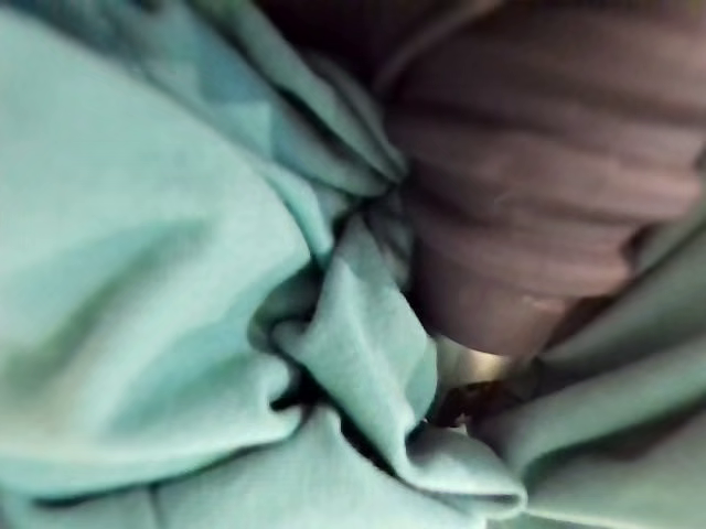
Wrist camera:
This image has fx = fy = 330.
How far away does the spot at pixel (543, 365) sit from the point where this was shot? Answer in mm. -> Roughly 90 mm.
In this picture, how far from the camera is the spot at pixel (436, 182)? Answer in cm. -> Close to 6.7 cm.
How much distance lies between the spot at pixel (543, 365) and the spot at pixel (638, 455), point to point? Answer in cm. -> Around 2.9 cm.
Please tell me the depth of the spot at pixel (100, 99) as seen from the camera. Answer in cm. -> The spot at pixel (100, 99) sits about 4.5 cm away.
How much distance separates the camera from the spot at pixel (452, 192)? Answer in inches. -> Roughly 2.6 in from the viewpoint.
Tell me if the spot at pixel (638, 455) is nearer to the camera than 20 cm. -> Yes
